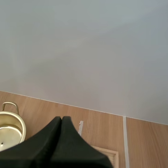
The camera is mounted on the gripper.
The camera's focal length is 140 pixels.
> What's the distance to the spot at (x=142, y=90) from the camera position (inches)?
Approx. 16.7 in.
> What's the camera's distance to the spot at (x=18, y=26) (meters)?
Approx. 0.330 m.
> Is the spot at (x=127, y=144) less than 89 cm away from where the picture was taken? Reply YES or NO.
YES.
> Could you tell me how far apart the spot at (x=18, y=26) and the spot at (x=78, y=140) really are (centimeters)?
Approx. 34.9 cm.
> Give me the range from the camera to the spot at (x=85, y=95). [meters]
Approx. 0.491 m.
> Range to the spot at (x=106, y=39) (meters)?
Approx. 0.321 m.
